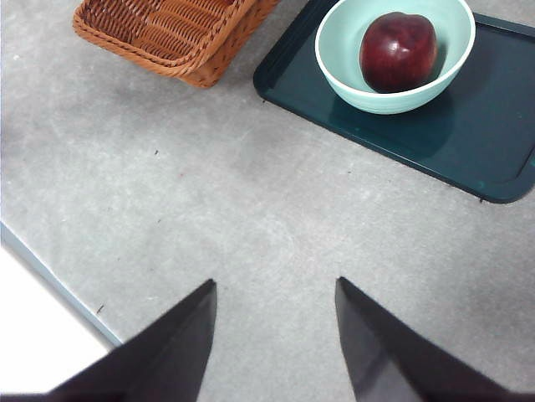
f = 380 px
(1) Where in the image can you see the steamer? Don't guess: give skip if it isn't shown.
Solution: skip
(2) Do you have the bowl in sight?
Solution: Yes
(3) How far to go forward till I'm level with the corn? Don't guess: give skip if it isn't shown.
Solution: skip
